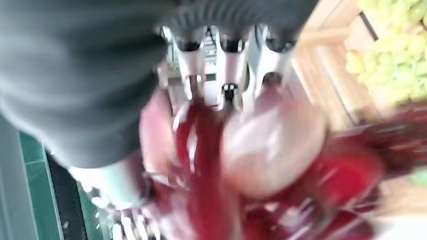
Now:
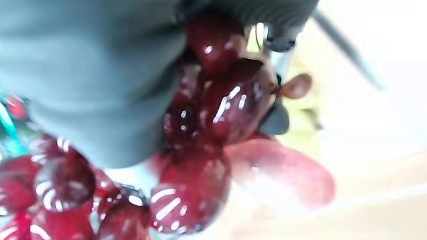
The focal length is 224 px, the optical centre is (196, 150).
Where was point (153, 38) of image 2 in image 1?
on the gripper
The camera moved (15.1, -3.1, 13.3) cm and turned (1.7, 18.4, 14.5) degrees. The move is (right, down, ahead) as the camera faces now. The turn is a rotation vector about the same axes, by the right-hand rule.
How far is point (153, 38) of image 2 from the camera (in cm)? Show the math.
In image 1: it moves with the camera, so can't triangulate
Depth by eye: about 4.9 cm
